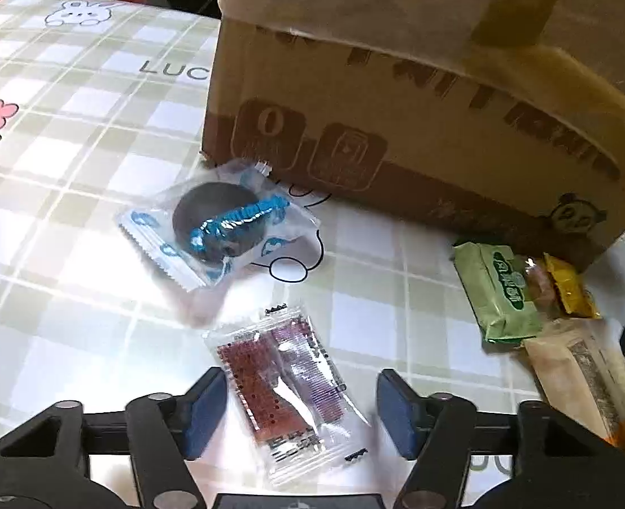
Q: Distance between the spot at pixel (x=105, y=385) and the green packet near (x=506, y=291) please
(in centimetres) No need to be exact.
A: 22 cm.
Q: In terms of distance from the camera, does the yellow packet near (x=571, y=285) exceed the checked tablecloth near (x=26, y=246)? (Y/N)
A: Y.
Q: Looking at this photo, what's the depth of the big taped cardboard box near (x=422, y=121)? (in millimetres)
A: 208 mm.
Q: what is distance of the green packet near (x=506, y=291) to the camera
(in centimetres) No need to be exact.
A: 23 cm.
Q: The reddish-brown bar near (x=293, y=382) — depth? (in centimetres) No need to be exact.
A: 18 cm.
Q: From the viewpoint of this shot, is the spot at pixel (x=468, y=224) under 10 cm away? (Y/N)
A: N.
